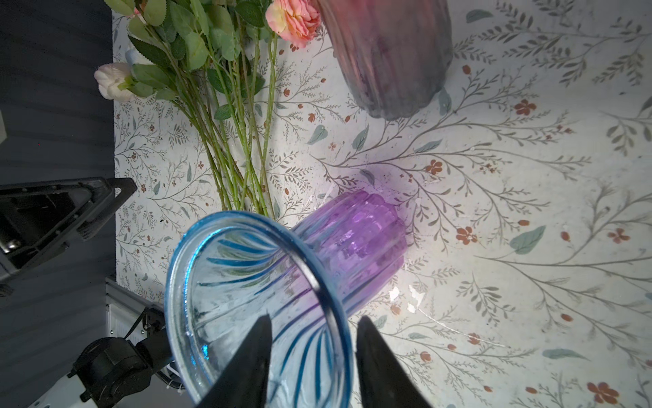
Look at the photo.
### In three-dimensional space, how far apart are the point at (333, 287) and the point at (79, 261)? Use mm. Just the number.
775

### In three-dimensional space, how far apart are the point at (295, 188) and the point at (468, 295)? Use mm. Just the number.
241

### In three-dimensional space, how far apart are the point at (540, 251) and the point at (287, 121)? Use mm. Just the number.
321

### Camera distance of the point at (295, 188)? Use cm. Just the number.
33.6

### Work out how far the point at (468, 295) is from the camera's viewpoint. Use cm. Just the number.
24.6

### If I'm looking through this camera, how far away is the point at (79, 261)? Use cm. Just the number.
56.7

